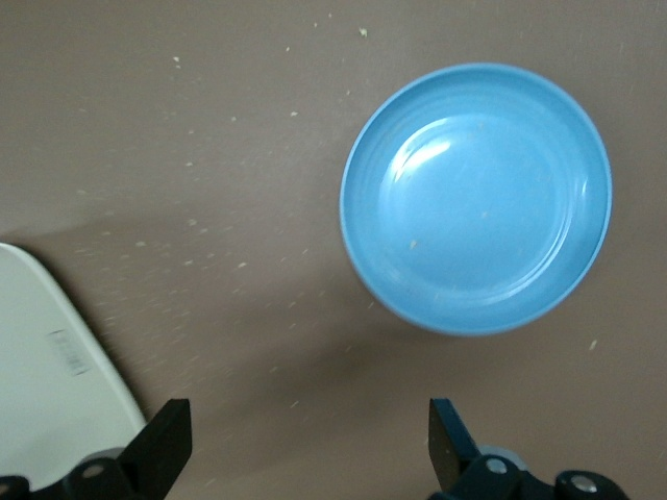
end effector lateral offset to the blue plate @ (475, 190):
right by 117 mm
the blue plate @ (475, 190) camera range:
311 mm
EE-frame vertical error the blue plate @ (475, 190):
up by 99 mm
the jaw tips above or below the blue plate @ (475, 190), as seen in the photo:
below
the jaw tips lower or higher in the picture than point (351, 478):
higher
